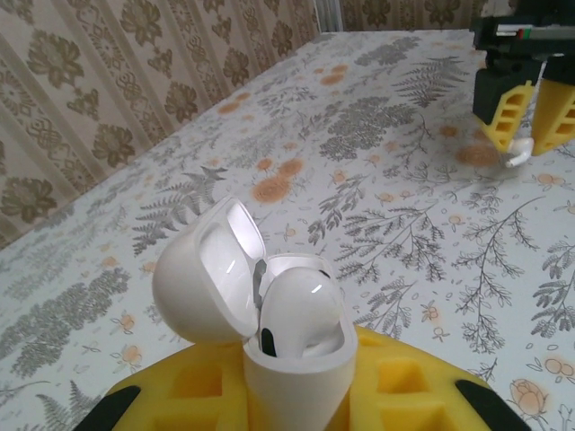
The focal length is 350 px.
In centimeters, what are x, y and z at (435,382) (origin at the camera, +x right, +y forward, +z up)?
(2.5, 6.0, -2.9)

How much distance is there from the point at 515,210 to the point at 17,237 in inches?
24.28

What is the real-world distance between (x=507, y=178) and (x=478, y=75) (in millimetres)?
103

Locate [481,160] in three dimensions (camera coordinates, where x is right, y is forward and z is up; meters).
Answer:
(0.192, 0.350, 0.056)

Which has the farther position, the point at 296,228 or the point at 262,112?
the point at 262,112

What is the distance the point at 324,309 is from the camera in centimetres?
6.3

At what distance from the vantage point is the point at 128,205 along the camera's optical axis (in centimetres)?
45.4

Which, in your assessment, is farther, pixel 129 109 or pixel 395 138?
pixel 129 109

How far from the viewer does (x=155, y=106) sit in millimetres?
589

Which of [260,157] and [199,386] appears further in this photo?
[260,157]

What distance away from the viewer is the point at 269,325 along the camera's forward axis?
6.3 cm

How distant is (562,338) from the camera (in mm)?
215

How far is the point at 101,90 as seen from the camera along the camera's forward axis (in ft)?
1.708

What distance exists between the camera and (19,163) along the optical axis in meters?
0.473

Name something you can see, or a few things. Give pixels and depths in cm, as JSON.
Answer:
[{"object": "charging case", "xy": [301, 382], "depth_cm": 5.5}]

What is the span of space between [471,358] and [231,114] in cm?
49.5

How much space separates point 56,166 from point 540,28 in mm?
579

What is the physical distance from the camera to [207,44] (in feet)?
2.053
